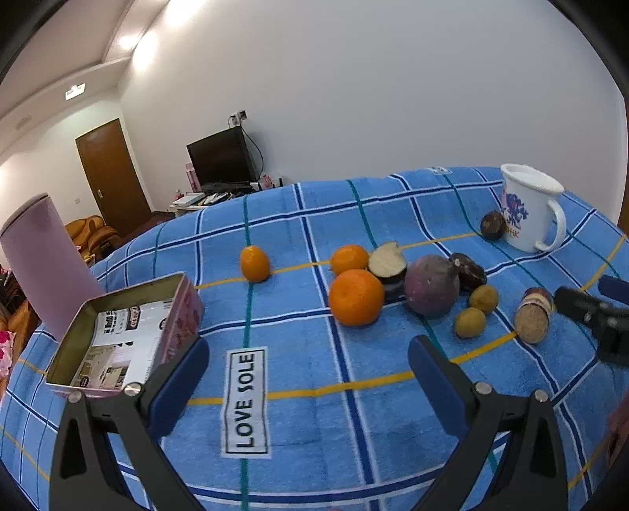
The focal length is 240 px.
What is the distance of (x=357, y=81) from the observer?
38.26 inches

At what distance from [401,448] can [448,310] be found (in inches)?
4.66

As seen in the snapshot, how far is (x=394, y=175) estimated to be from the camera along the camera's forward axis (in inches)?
13.16

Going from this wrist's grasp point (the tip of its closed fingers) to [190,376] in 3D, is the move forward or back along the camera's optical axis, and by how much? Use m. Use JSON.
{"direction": "back", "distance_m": 0.046}

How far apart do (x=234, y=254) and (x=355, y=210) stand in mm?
174

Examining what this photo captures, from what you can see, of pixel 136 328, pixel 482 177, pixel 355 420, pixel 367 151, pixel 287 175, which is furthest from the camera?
pixel 287 175

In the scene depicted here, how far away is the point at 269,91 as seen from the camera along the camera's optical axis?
126.7cm

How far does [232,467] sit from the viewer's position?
0.114 meters

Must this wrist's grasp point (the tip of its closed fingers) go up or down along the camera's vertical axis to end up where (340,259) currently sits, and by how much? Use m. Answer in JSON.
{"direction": "up", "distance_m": 0.044}

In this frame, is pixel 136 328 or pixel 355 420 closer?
pixel 355 420

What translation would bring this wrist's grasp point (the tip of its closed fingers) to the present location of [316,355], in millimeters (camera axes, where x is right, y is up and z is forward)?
(7, -33, 51)

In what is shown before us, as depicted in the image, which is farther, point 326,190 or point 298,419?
point 326,190

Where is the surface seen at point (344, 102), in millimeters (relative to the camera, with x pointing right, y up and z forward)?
(202, 919, 1091)

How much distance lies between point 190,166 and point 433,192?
2421 millimetres

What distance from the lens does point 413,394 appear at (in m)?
0.137

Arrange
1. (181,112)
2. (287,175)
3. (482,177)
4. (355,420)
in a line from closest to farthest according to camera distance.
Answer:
1. (355,420)
2. (482,177)
3. (287,175)
4. (181,112)

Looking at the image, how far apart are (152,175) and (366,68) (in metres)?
3.446

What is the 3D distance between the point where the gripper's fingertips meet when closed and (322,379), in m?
0.056

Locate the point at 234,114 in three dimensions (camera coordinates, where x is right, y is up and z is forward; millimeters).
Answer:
(-552, 1168, 1495)

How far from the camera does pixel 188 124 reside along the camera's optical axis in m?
1.869

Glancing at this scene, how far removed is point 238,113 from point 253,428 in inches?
75.23

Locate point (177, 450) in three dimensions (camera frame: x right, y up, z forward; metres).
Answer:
(-0.099, -0.138, 0.124)

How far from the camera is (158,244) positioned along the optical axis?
13.03 inches

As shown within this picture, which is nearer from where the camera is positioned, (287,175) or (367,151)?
(367,151)

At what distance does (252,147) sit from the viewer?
164.2cm

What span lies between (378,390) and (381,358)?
2.8 centimetres

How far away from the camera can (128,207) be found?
10.687 feet
